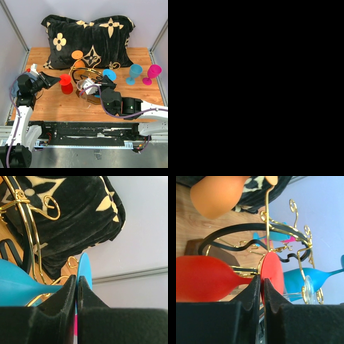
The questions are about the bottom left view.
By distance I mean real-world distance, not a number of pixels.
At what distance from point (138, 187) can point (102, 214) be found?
22.0cm

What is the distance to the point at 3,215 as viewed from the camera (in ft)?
1.673

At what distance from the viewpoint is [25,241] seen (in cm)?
22.2

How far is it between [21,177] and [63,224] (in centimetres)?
15.3

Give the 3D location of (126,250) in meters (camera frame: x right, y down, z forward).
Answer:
(0.207, -0.045, 0.796)

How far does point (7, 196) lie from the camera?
1.382 feet

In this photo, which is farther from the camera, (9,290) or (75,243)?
(75,243)

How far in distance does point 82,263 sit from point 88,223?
344 mm

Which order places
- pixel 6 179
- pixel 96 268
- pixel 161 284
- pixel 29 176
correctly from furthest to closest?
1. pixel 96 268
2. pixel 161 284
3. pixel 29 176
4. pixel 6 179

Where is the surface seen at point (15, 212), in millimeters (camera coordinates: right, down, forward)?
(-192, -134, 449)

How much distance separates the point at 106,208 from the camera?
1.688ft

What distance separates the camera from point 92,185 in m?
0.459

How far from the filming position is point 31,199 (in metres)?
0.420

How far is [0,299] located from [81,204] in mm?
360

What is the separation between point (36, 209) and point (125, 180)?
37.0cm

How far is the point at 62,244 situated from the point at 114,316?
1.576 feet

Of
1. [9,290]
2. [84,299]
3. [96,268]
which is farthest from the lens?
[96,268]

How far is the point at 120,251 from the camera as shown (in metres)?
0.804

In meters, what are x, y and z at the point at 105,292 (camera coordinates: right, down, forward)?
(0.114, 0.176, 0.867)

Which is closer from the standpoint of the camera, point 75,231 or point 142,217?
point 75,231

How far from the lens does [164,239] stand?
713 millimetres

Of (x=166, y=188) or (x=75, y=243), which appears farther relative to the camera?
(x=166, y=188)

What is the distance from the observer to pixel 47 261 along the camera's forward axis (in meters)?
0.589
